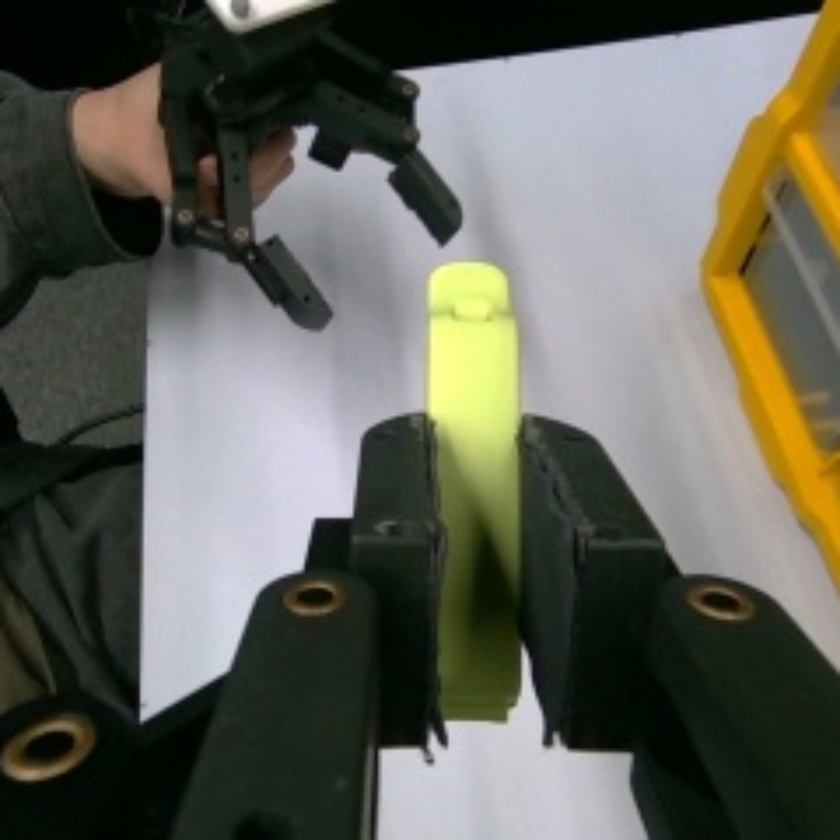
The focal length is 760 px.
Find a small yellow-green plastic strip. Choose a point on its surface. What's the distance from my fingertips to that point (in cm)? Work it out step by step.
Where the fingertips would meet: pixel (458, 464), depth ≈ 11.2 cm
Small yellow-green plastic strip: pixel (474, 407), depth ≈ 9.0 cm
Ahead = object depth - fingertip depth = 9.0 - 11.2 = -2.2 cm
Right of the fingertips ≈ 0.0 cm
Down from the fingertips ≈ -0.8 cm
Distance = sqrt(ahead^2 + right^2 + down^2) = sqrt((-2.2)^2 + 0.0^2 + (-0.8)^2) = 2.3 cm
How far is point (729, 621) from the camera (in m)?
0.06
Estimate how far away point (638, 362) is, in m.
0.42
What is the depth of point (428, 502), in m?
0.07
